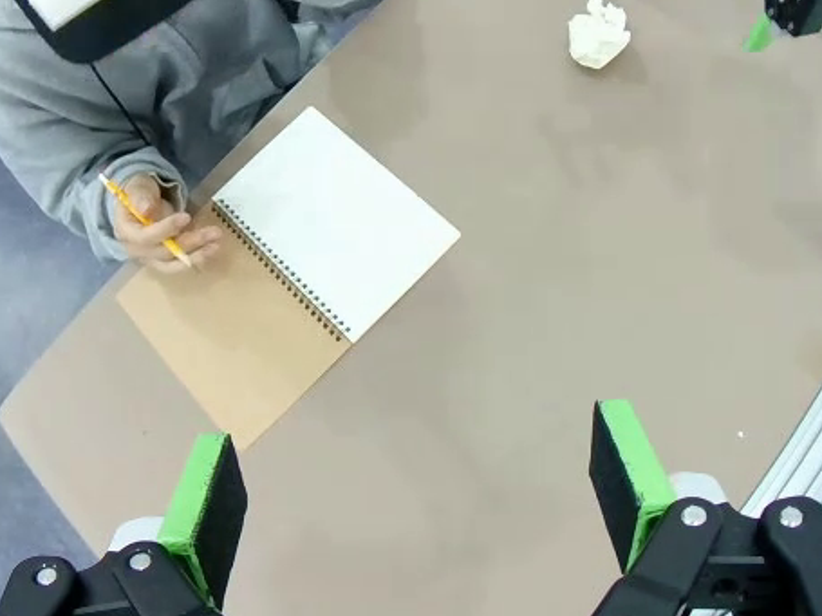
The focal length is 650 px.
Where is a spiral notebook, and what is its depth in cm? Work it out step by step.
Position in the image: (329, 242)
Edge pixels: (177, 377), (385, 169)
Span in the image = √((385 − 177)² + (377 − 169)²) = 294 px
Physical span ≈ 28.1 cm
Depth = focal length × physical span / span in the image = 650 × 28.1 / 294 = 62.1 cm
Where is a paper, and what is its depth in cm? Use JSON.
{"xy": [598, 37], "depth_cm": 61.8}
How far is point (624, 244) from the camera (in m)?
0.56
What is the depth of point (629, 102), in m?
0.60
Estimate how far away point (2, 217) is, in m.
1.76
